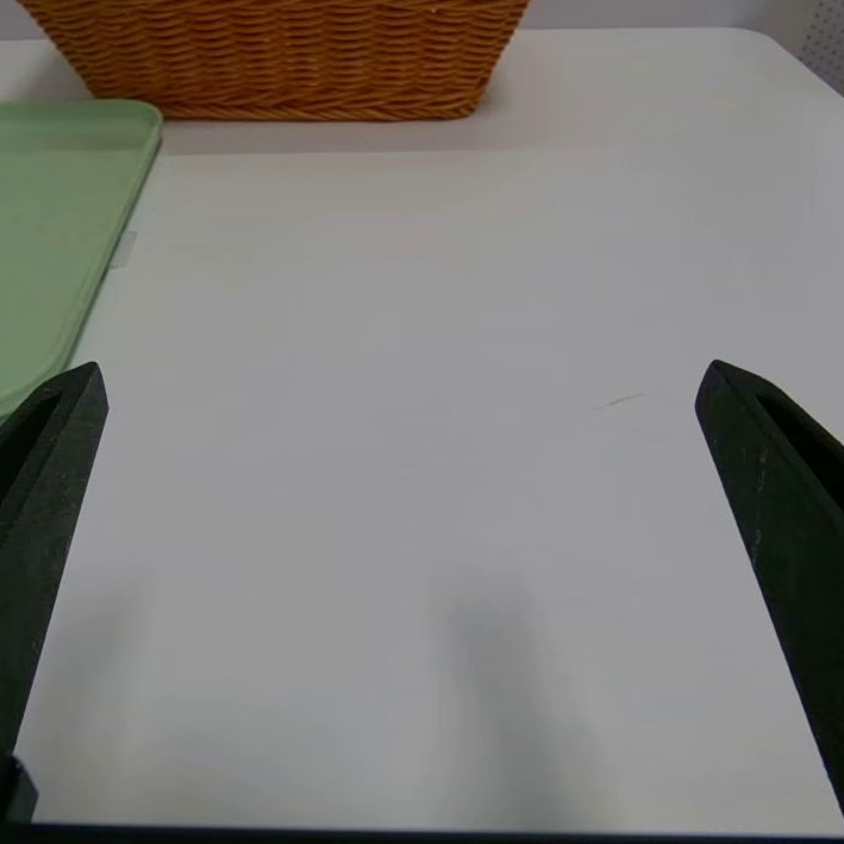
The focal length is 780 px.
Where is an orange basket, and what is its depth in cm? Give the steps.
Pixel: (233, 54)
Edge pixels: (63, 54), (500, 54)
Size in pixels = 500 - 63 = 437 px
Real size ≈ 23.7 cm
Distance = focal length * real size / size in pixels = 780 * 23.7 / 437 = 42.3 cm
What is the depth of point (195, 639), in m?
0.20
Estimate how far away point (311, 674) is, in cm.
19.2
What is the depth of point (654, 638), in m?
0.20
